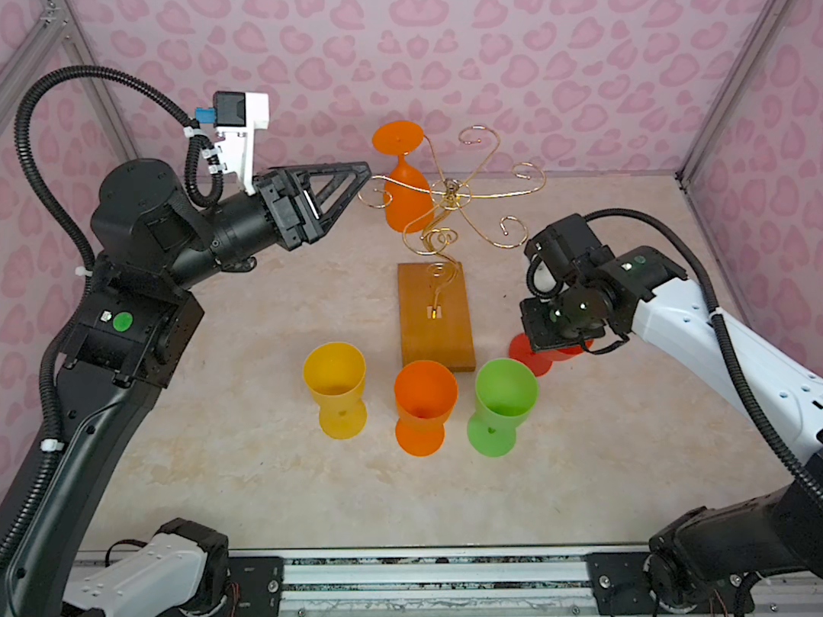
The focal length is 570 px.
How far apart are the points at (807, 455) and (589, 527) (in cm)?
43.7
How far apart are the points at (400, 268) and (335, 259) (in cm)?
13.0
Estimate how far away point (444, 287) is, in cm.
93.0
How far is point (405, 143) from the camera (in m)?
0.820
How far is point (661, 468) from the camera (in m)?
0.849
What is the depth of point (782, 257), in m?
0.995
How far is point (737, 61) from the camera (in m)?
1.046
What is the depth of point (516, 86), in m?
1.093
